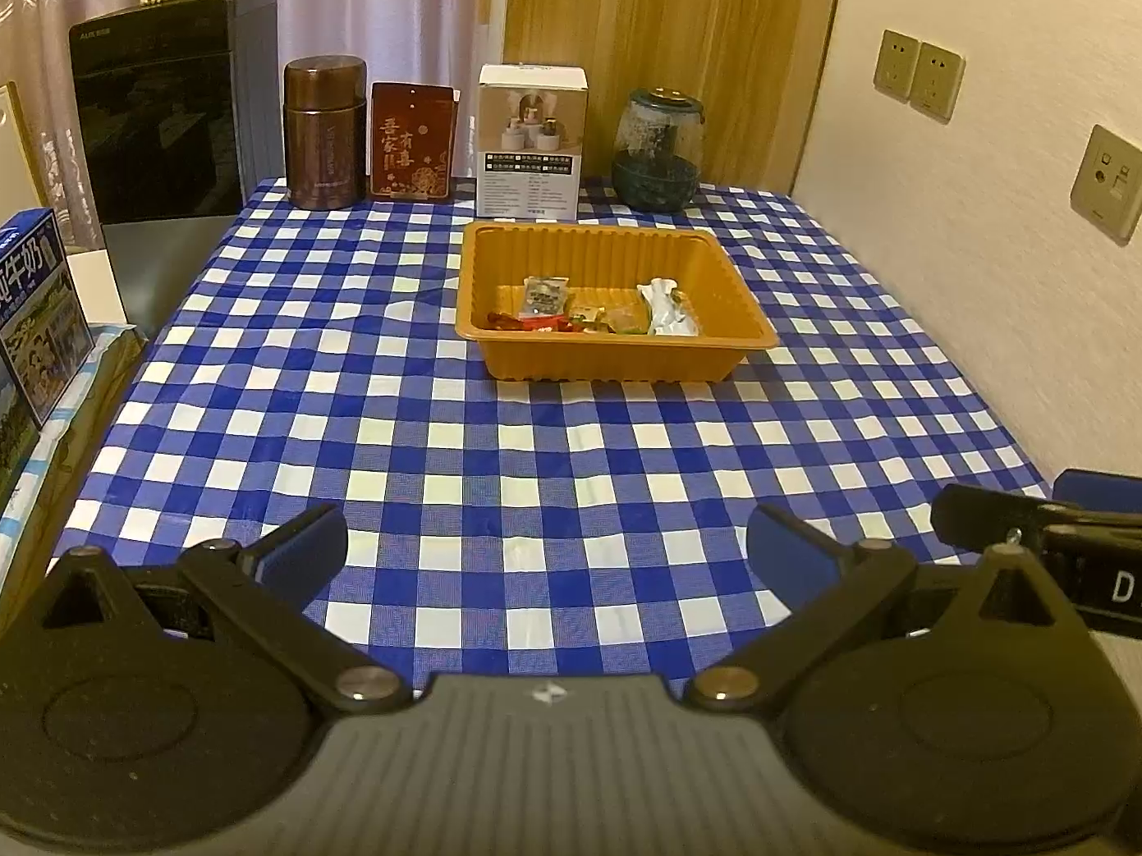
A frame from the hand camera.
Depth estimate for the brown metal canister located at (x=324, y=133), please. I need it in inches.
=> 28.1 inches
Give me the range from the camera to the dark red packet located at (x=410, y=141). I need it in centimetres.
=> 75.7 centimetres
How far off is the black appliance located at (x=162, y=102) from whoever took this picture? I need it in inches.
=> 31.7 inches
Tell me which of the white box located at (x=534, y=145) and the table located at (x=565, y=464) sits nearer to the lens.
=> the table
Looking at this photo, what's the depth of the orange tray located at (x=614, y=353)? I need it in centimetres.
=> 51.5 centimetres
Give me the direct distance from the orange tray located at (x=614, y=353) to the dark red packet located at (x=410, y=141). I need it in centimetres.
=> 44.0 centimetres
